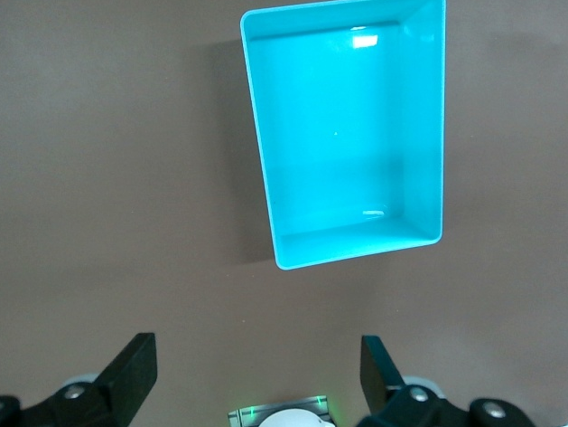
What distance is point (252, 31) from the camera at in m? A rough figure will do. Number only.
0.45
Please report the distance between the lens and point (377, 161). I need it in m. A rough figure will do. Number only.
0.56
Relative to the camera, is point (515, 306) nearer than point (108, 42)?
no
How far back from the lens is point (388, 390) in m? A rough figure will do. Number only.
0.11
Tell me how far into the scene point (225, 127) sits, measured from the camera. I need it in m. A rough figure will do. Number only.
0.51
